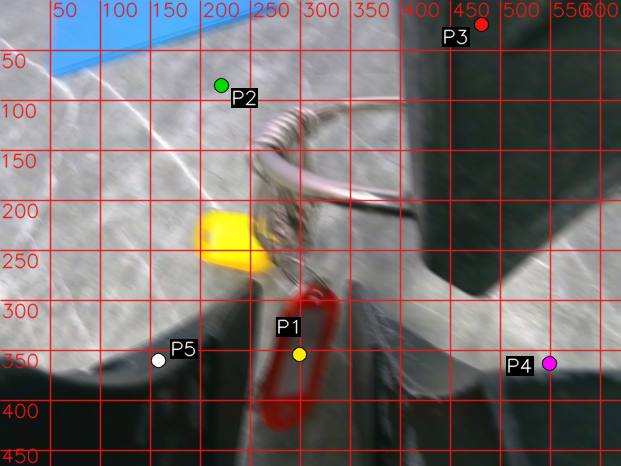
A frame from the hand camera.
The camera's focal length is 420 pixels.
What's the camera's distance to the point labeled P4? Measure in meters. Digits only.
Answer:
0.135
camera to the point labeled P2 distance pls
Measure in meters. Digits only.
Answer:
0.244
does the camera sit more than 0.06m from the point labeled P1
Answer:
Yes.
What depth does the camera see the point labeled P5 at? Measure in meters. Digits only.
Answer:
0.077
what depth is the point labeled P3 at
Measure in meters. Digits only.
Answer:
0.046
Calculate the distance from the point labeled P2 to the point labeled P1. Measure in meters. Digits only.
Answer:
0.177
